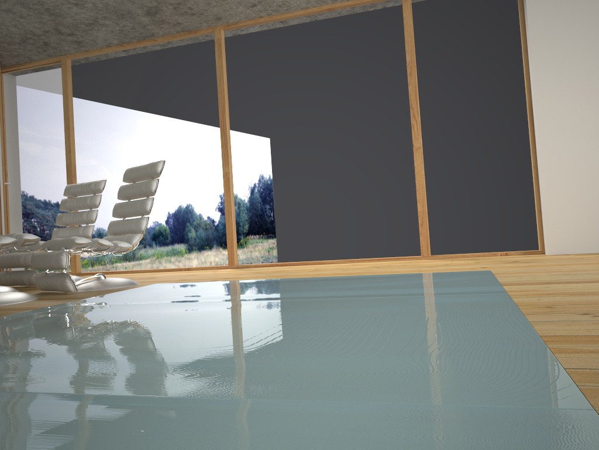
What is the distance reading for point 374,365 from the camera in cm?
123

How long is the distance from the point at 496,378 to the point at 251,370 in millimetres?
560

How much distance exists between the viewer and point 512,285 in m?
2.50

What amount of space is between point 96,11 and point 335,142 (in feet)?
8.18

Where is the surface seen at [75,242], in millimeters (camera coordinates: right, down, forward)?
(-1544, 226, 3569)

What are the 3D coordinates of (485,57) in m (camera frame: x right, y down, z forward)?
(1.62, -1.33, 4.53)

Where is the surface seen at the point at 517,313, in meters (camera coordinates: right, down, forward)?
(0.74, 0.35, 1.76)

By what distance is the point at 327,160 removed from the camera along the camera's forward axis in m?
4.92

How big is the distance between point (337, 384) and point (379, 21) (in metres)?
4.31

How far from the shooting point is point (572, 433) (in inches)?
30.6

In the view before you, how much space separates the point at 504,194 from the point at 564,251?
65 centimetres

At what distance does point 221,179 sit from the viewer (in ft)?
17.2

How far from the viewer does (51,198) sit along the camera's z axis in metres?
20.2

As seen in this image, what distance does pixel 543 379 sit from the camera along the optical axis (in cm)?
104

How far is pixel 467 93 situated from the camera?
4574mm

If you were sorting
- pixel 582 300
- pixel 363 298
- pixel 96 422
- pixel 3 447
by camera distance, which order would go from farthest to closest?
pixel 363 298, pixel 582 300, pixel 96 422, pixel 3 447

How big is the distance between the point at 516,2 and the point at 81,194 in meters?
4.47

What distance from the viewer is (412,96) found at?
15.4 feet

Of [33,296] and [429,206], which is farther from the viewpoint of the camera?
[429,206]

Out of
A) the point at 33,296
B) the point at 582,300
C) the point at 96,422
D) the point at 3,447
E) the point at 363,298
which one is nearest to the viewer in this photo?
the point at 3,447

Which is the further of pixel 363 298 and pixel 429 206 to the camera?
pixel 429 206

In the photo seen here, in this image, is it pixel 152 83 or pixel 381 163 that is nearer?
pixel 381 163

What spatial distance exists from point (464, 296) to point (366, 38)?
129 inches
